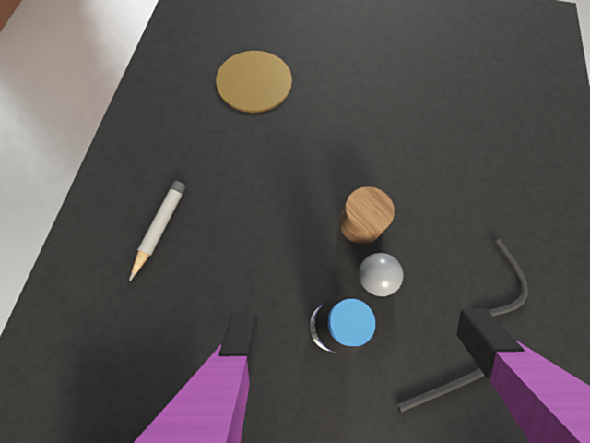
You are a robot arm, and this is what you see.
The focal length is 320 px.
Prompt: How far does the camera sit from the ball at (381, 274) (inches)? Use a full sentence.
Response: Looking through the camera, the ball at (381, 274) is about 11.8 in away.

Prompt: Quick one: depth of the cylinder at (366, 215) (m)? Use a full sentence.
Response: Measured from the camera, the cylinder at (366, 215) is 0.320 m away.

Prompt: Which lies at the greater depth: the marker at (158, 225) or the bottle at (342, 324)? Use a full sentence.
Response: Seen from the camera, of the marker at (158, 225) and the bottle at (342, 324) the further one is the marker.

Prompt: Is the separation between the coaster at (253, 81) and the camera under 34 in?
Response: Yes

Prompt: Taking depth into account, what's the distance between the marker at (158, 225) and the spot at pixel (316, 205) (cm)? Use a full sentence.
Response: The distance from the marker at (158, 225) to the spot at pixel (316, 205) is 17.4 cm.

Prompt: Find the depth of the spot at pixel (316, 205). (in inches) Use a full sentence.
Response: Relative to the camera, the spot at pixel (316, 205) sits at a depth of 14.5 in.

